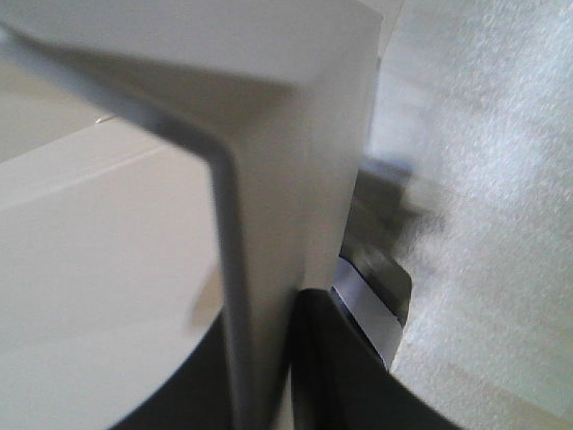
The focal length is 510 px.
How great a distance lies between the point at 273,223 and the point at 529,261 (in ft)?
2.349

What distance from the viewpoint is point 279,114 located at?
0.096 meters

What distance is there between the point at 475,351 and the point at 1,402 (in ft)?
2.231

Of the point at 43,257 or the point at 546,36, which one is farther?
the point at 546,36

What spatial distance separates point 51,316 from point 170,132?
0.245m

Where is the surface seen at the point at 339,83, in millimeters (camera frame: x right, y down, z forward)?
(17, -42, 163)

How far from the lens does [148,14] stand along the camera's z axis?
0.132m

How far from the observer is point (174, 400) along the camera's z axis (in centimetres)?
7.3

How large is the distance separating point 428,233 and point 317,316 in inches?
27.62

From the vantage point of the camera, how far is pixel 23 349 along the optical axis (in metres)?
0.266

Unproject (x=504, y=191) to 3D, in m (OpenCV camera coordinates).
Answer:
(0.303, -0.033, 0.722)

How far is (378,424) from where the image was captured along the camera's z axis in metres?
0.068

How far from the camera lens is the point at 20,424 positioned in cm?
24.1

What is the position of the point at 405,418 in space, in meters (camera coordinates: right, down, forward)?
(0.016, 0.027, 0.070)

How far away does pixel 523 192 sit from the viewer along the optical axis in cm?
71.2

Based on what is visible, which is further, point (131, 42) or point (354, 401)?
point (131, 42)

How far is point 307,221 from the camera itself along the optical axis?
0.148 meters

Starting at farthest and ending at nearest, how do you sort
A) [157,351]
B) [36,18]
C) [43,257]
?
[43,257], [157,351], [36,18]

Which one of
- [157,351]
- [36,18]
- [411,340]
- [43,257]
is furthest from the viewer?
[411,340]

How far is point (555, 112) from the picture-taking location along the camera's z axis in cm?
67.8

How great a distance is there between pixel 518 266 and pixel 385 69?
0.338 metres

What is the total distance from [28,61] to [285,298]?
73 mm

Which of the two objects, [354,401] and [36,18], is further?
[36,18]
